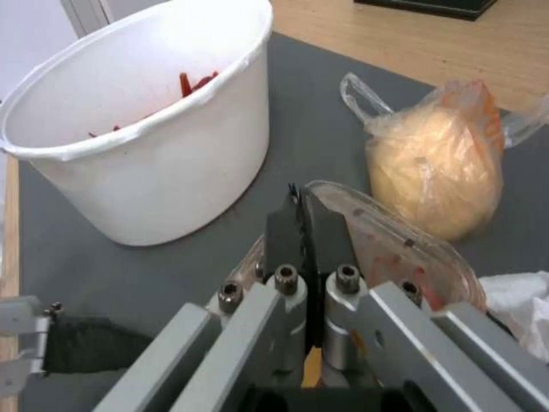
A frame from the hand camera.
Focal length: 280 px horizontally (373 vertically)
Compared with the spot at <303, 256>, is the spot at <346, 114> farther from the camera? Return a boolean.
true
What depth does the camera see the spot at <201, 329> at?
approx. 0.071 m
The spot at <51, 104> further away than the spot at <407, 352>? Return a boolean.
true
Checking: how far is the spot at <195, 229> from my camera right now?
approx. 0.232 m
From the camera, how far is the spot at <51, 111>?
approx. 0.265 m
